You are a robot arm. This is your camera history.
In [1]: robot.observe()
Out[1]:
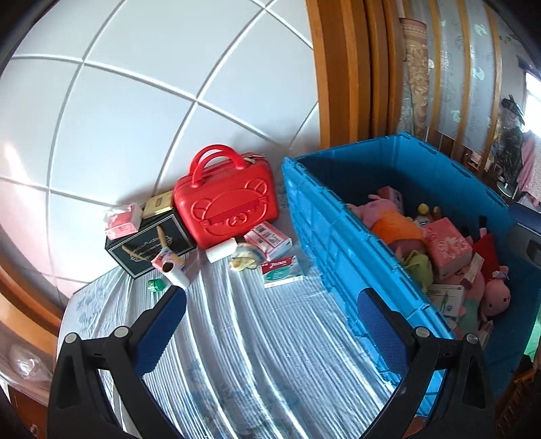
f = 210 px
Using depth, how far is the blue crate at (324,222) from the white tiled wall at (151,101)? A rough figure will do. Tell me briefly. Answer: Straight line: 589 millimetres.
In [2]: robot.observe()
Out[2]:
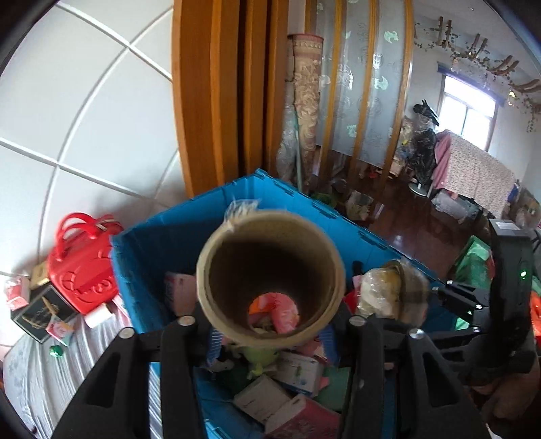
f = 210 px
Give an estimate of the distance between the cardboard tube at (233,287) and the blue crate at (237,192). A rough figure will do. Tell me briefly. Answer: Looks like 455 millimetres.
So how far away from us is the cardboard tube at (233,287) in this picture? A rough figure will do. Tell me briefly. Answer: 92 millimetres or so.
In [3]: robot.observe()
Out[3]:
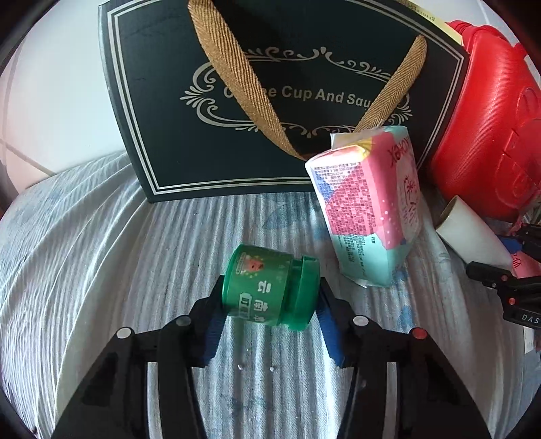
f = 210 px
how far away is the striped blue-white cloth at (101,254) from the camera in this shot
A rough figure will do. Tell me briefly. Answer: About 131 millimetres.
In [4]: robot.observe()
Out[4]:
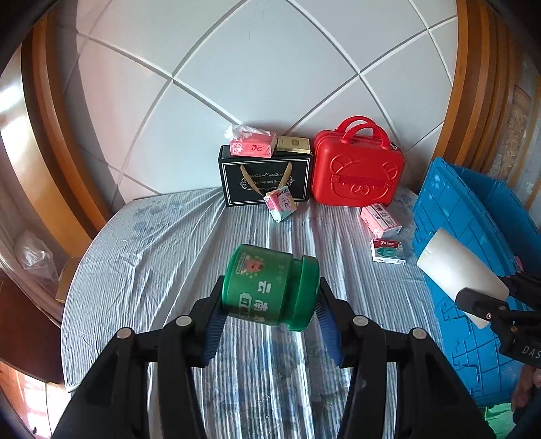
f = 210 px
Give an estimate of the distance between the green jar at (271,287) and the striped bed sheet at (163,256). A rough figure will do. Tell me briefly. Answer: My estimate is 567 millimetres.
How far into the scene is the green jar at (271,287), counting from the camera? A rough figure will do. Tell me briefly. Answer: I'd say 89 millimetres.
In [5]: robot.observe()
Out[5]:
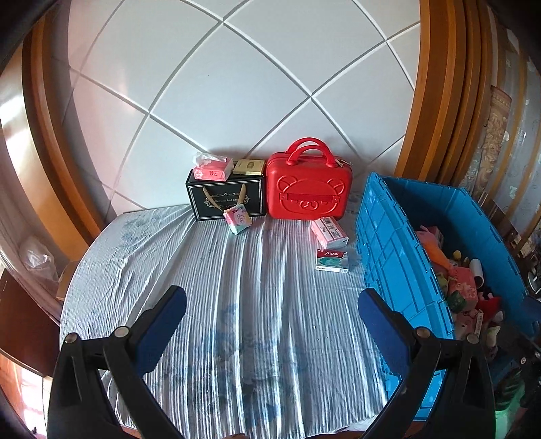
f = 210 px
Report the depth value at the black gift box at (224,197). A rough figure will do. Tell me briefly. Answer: I'd estimate 742 millimetres.
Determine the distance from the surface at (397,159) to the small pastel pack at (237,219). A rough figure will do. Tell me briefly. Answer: ~805 millimetres
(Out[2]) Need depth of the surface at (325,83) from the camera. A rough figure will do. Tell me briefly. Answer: About 1035 millimetres from the camera.
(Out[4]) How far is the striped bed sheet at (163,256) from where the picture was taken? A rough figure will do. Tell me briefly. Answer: I'd say 554 millimetres.
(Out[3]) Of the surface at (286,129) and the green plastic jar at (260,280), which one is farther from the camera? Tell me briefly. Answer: the surface at (286,129)
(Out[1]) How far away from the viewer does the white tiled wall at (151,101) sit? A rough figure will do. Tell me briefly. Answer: It's roughly 459 millimetres from the lens.
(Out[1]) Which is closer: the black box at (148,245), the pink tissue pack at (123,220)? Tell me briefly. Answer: Looks like the pink tissue pack.
